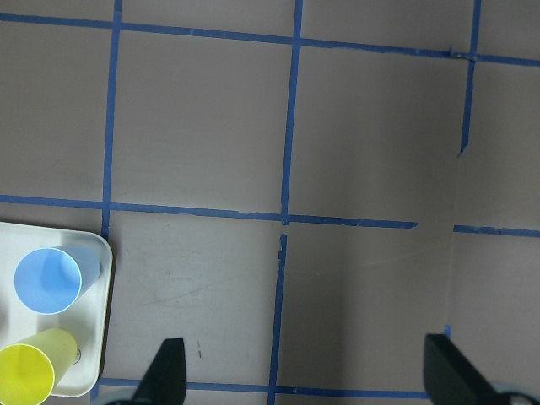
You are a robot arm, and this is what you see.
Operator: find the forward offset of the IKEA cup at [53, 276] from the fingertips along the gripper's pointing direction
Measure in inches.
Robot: 12.1 inches.
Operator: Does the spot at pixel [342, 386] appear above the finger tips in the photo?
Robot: No.
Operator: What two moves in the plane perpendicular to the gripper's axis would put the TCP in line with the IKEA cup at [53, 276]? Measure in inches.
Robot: Left: 10.9 inches; down: 2.5 inches.
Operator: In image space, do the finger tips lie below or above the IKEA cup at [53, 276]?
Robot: Below.
